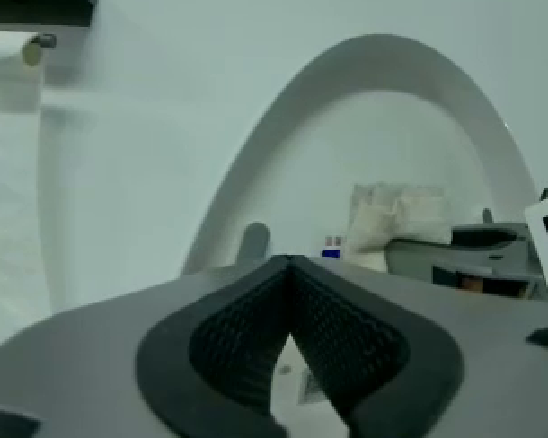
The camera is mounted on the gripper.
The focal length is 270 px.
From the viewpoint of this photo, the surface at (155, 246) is 364 millimetres away.
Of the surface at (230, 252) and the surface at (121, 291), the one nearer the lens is the surface at (230, 252).
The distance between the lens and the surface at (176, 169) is 334 millimetres.
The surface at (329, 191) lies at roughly 217 millimetres from the camera.
